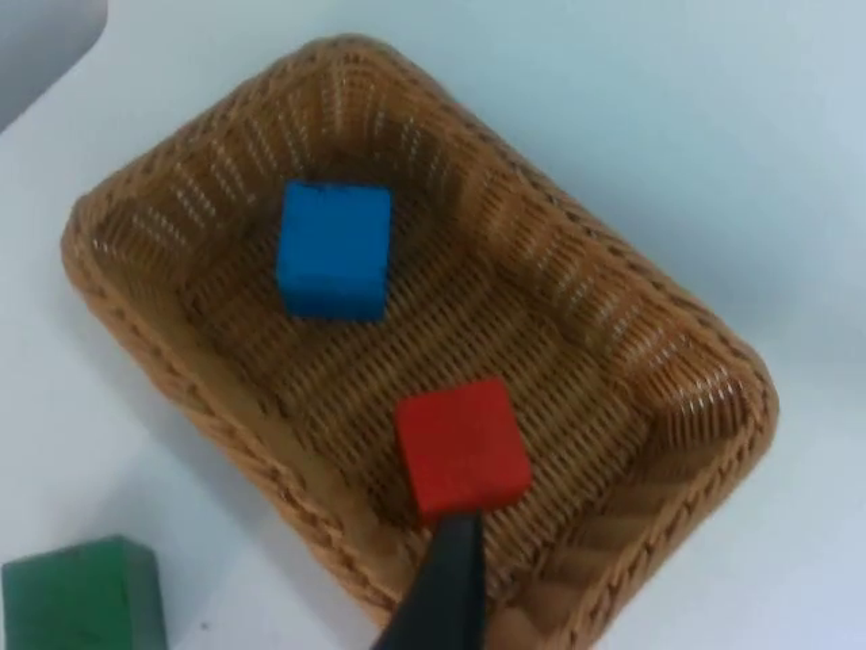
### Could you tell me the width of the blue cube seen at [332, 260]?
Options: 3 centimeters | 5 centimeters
5 centimeters

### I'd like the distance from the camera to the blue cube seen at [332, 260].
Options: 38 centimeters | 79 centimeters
38 centimeters

